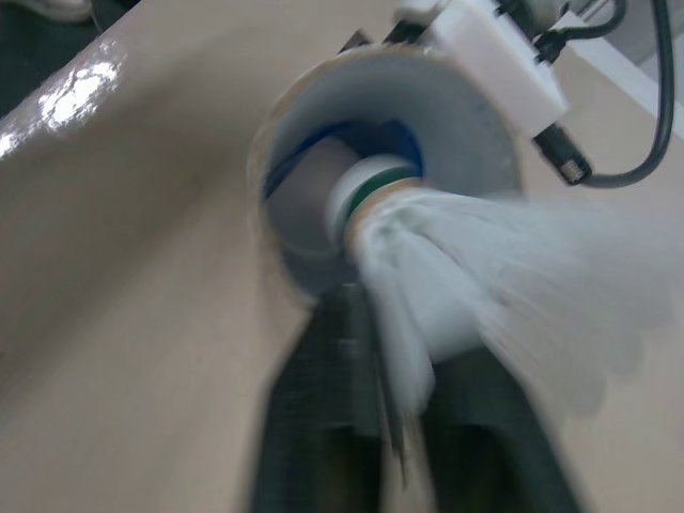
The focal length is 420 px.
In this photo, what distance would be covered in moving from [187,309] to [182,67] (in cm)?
15.8

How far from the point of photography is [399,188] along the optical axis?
3.83 inches

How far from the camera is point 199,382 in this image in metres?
0.185

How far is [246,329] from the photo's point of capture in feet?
0.673

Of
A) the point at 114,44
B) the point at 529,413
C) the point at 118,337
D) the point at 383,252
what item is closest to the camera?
the point at 529,413

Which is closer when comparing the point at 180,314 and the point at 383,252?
the point at 383,252

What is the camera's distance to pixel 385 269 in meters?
0.078

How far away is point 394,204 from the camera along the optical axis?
0.296 feet

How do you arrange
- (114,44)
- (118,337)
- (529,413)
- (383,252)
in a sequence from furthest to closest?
(114,44) > (118,337) > (383,252) > (529,413)

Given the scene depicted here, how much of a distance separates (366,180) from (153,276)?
0.134 meters

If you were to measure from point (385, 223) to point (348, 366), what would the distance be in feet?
0.116

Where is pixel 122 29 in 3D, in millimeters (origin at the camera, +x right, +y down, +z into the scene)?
(-134, -137, 249)

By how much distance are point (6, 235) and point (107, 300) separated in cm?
4.9

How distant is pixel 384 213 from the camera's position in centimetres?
9.0

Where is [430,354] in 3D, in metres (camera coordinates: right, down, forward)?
(0.013, 0.015, 0.064)

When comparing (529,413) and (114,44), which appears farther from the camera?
(114,44)

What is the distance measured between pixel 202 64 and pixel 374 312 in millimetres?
255

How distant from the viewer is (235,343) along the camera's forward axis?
0.200 m

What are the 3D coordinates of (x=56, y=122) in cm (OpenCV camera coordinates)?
(-14.5, -6.7, 20.7)

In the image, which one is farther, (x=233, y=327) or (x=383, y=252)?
(x=233, y=327)

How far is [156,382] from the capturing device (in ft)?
0.583

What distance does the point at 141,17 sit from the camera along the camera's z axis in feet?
0.853

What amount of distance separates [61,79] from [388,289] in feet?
0.767
